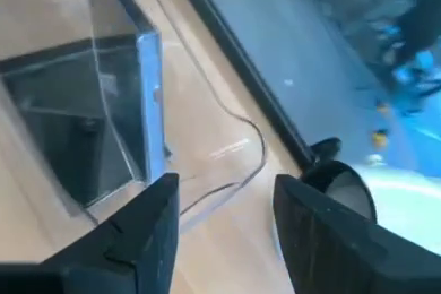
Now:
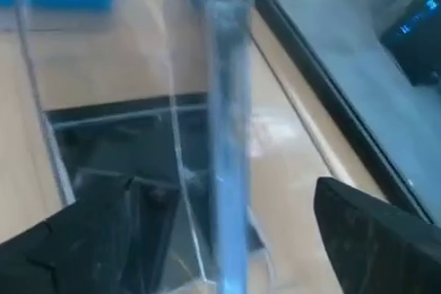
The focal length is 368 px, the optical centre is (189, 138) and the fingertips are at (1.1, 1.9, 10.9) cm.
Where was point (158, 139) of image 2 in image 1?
[82, 78]
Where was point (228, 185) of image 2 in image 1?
[152, 120]
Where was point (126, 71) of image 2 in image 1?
[42, 19]
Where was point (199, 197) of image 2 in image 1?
[121, 123]
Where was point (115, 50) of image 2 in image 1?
out of view
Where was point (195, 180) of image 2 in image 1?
[116, 109]
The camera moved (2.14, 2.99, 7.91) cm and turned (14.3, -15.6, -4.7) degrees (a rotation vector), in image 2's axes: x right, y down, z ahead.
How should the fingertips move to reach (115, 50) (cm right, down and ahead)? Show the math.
Match in image 1: out of view, so can't triangulate
Depth ≈ 33.6 cm
Right of the camera = (x − centre x) × depth / focal length = (115 − 189) × 33.6 / 368 = -6.8 cm
Down from the camera = (y − centre y) × depth / focal length = (50 − 138) × 33.6 / 368 = -8.0 cm
Offset = (right, down, depth) − fingertips = (-6.8, -8.0, 33.6) − (1.1, 1.9, 10.9) = (-7.9, -9.9, 22.7) cm
Between the fingers? no
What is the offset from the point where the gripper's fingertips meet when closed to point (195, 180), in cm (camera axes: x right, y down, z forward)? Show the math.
Match in image 1: (116, 109)
Lens distortion: small
Corrected for the turn = (116, 109) rotated by (-14.3, 15.6, 4.7) degrees = (216, 200)
Disparity in x = 216 − 195 = 21 px
Pixels from centre = 216 − 189 = 27 px
Depth = (focal length × move right − pixels from centre × move ahead) / disparity = (368 × 2.14 − 27 × 7.91) / 21 = (787.52 − 213.57) / 21 = 573.95 / 21 = 27.3 cm
Right of the camera = (x − centre x) × depth / focal length = (195 − 189) × 27.3 / 368 = 0.4 cm
Down from the camera = (y − centre y) × depth / focal length = (180 − 138) × 27.3 / 368 = 3.1 cm
Offset = (right, down, depth) − fingertips = (0.4, 3.1, 27.3) − (1.1, 1.9, 10.9) = (-0.7, 1.2, 16.4) cm
Between the fingers? no
